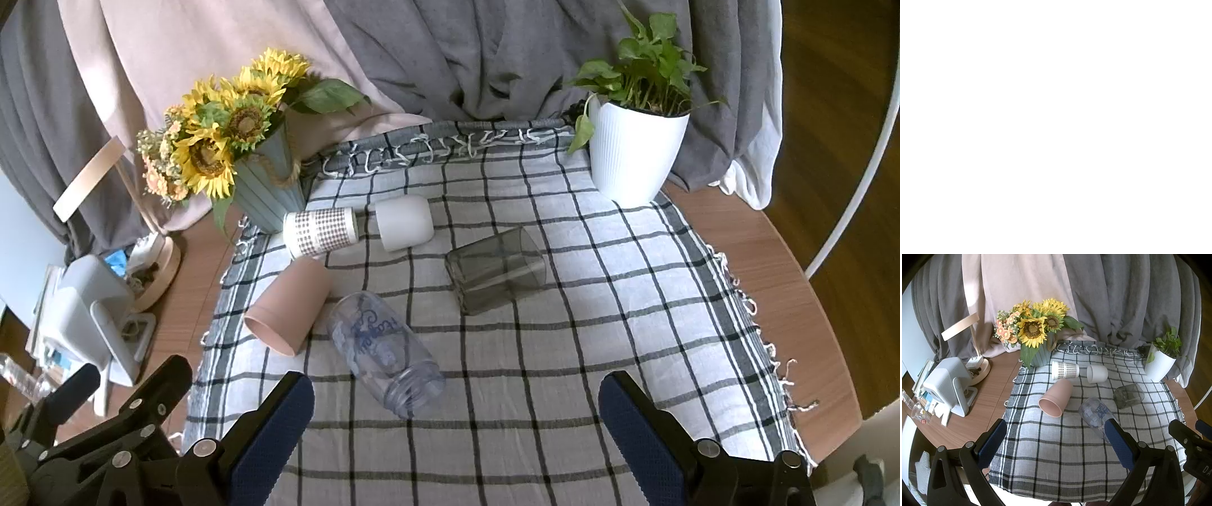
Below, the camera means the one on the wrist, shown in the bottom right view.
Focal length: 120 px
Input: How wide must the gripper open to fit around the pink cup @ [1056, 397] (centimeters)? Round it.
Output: 7cm
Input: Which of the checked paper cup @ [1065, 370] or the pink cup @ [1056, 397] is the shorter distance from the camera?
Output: the pink cup
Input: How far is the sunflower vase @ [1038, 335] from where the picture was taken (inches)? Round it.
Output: 13in
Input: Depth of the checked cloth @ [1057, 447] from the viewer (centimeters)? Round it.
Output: 28cm
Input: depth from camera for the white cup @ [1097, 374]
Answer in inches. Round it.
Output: 15in
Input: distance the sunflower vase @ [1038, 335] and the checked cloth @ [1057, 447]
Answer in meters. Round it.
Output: 0.31m
